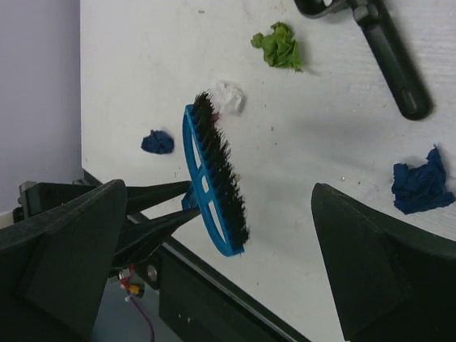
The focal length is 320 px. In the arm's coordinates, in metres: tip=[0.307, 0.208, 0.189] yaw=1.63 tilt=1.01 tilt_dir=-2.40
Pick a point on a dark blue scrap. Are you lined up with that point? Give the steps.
Dark blue scrap: at (420, 190)
Going straight down, the gripper lands at: (372, 146)
Offset right in the image ≈ 0.043 m
Offset up in the image ≈ -0.029 m
Image right, in the arm's axes = (cos(yaw), sin(yaw)) = (cos(1.63), sin(1.63)) = (-0.059, 0.998)
Image up, in the arm's axes = (-sin(yaw), cos(yaw)) = (-0.998, -0.059)
Move = offset right · image right + offset up · image up = 0.043 · (-0.059, 0.998) + (-0.029) · (-0.998, -0.059) = (0.026, 0.045) m
New position = tip + move = (0.307, 0.208) + (0.026, 0.045) = (0.333, 0.253) m
Length of the move = √(0.026² + 0.045²) = 0.052 m
Lined up (within 0.02 m)? 0.052 ≥ 0.02, so no
